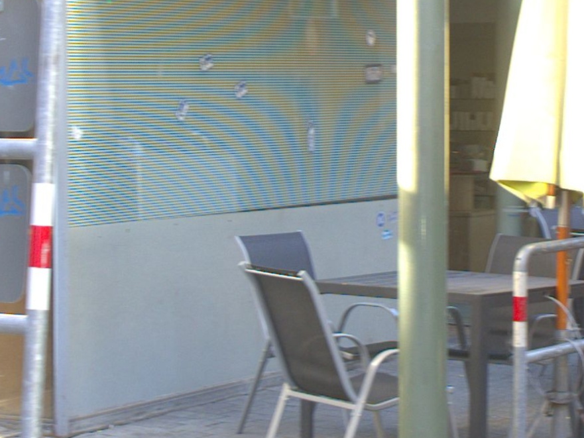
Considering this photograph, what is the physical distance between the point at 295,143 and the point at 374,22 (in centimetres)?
107

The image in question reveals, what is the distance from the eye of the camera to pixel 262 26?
1144 cm

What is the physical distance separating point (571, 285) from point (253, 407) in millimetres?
2176

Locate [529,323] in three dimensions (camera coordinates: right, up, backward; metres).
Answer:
(0.91, -0.40, -8.81)

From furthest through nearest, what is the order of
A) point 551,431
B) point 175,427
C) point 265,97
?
1. point 265,97
2. point 175,427
3. point 551,431

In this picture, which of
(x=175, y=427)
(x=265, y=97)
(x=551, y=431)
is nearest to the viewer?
(x=551, y=431)

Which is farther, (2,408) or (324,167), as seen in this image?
(324,167)

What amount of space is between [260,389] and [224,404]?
400 millimetres

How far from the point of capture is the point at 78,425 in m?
10.0

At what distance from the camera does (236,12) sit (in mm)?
11229

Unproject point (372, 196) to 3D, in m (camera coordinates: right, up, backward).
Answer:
(0.45, 0.12, -12.59)

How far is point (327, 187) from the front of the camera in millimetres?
12038

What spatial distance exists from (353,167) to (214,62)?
1585 millimetres

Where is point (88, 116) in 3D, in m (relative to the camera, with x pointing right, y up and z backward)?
(-0.91, 0.46, -10.16)

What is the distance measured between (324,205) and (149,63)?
1897mm

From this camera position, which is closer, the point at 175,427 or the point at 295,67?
the point at 175,427

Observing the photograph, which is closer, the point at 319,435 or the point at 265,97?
the point at 319,435

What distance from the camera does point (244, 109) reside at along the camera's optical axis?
11255 mm

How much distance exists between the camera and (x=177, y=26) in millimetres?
10699

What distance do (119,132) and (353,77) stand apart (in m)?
2.28

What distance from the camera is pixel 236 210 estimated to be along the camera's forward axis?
1120 centimetres

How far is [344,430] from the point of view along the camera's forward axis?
34.9 feet

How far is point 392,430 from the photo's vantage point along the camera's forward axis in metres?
10.6
